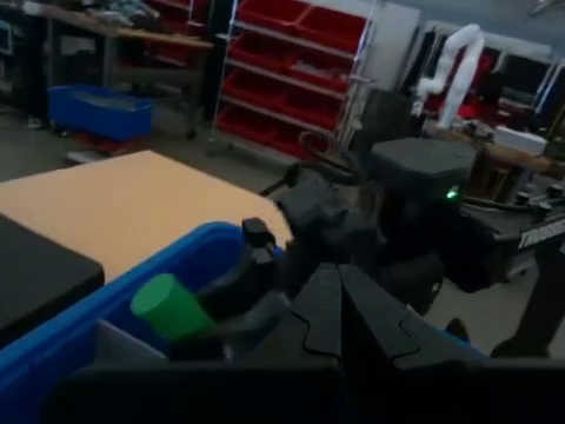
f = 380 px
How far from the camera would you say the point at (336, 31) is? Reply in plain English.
3.5 m or so.
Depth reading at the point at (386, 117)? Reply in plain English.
Depth: 3.6 m.
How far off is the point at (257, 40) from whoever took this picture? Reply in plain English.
Looks like 3.8 m.
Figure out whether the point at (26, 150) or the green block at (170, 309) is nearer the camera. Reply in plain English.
It's the green block at (170, 309).
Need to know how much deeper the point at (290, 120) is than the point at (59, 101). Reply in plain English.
0.9 m farther.
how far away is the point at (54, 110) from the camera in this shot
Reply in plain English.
The depth is 2.8 m.
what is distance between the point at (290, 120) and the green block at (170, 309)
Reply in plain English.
About 3.5 m, straight-line.
